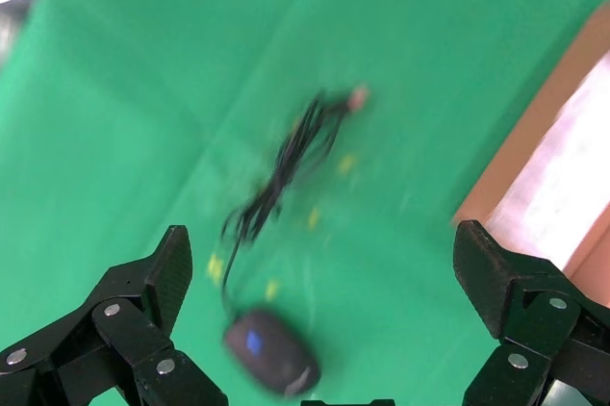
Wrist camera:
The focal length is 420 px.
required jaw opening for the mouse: 56mm.
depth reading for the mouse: 383mm.
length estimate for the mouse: 96mm.
